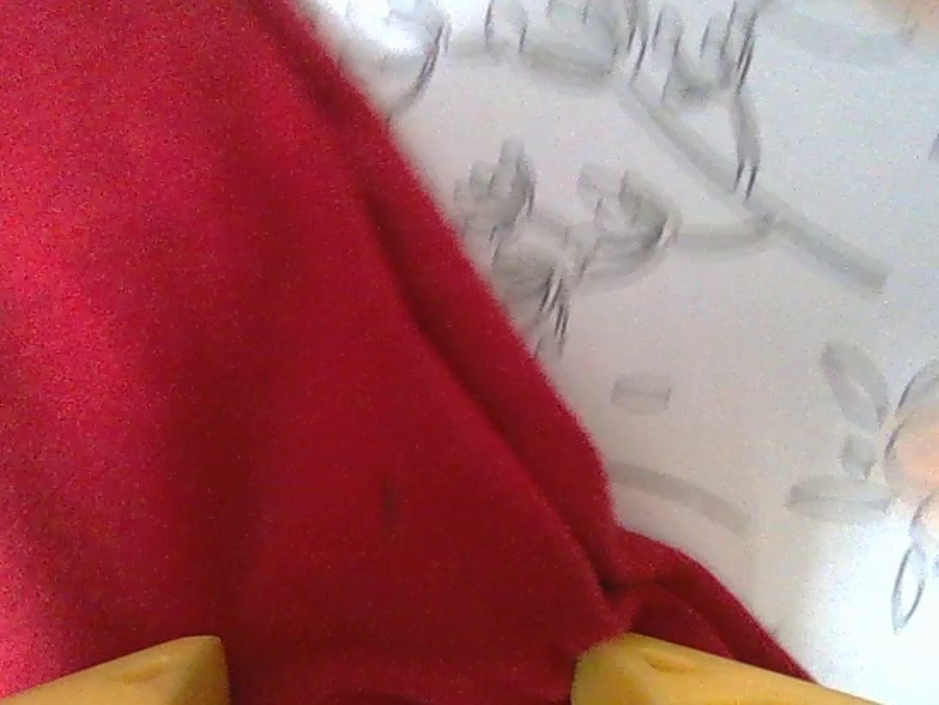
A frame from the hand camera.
Is the separation between the red cloth near x=188, y=377 and the tool tip below 3 cm? Return a boolean. -> false
